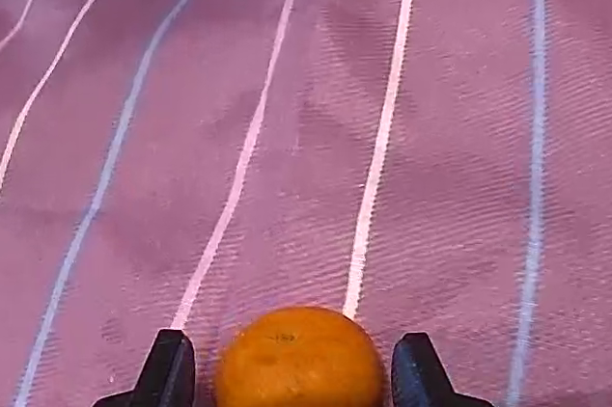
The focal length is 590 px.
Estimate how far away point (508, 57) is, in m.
0.17
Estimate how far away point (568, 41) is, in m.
0.17
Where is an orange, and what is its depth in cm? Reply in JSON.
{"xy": [299, 382], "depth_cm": 11.0}
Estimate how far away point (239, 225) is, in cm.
15.9
